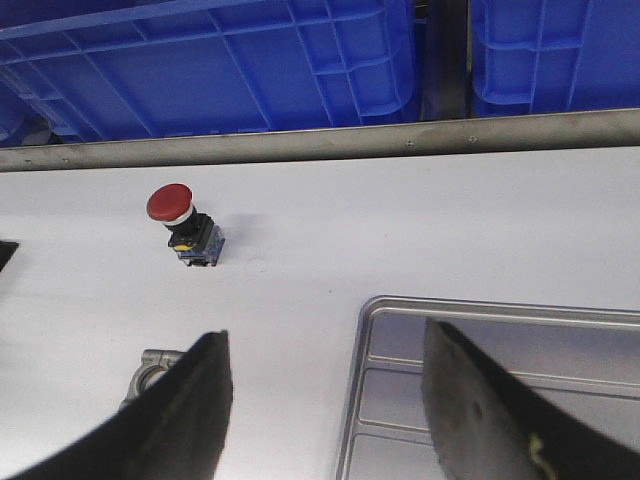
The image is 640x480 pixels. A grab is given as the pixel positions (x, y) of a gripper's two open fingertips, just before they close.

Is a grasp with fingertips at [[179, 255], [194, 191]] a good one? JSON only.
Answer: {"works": true}

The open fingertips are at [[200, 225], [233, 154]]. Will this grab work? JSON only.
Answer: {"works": false, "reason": "finger_hits_object"}

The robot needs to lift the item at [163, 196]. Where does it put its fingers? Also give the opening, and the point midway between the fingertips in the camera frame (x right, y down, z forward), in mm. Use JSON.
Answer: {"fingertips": [[154, 244], [215, 202]], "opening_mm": 59, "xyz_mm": [-114, -5, 406]}

